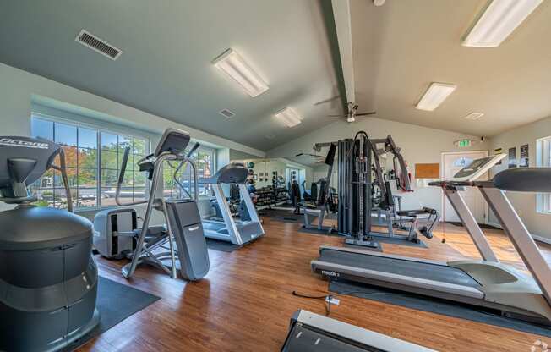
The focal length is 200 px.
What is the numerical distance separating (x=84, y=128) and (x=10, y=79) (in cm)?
123

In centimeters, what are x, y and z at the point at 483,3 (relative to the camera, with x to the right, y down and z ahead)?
(223, -184, 211)

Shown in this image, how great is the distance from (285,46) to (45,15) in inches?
111

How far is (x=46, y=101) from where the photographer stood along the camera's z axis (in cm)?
283

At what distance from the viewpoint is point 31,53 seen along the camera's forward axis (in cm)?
232

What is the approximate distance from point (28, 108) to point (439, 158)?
358 inches

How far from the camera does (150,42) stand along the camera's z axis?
2.56 m

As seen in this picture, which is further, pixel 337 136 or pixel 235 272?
pixel 337 136

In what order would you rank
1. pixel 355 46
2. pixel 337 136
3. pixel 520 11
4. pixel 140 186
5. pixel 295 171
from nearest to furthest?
pixel 520 11 < pixel 355 46 < pixel 140 186 < pixel 337 136 < pixel 295 171

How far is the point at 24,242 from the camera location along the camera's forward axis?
1190 mm

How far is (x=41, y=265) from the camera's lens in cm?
124

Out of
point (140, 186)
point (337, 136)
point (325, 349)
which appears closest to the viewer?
point (325, 349)

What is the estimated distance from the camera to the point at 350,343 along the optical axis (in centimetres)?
123

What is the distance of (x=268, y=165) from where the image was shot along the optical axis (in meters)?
8.31

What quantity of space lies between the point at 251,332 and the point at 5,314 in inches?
59.4

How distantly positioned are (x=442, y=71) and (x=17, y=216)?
5367mm

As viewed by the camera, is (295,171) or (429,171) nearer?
(429,171)

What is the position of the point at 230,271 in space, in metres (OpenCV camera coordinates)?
(-0.58, 1.23, 2.55)

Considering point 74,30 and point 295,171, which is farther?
point 295,171

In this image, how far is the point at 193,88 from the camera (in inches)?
143

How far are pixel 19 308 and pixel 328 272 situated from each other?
8.04ft

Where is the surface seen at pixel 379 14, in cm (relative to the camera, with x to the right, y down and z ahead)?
(138, -214, 263)

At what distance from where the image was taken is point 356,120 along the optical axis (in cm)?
718
